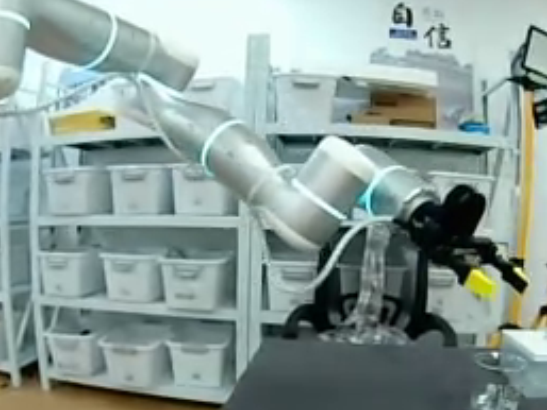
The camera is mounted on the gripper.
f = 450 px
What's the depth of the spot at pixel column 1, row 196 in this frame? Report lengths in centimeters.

212.1 centimeters

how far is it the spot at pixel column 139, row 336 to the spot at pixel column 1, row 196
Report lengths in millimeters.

1088 millimeters

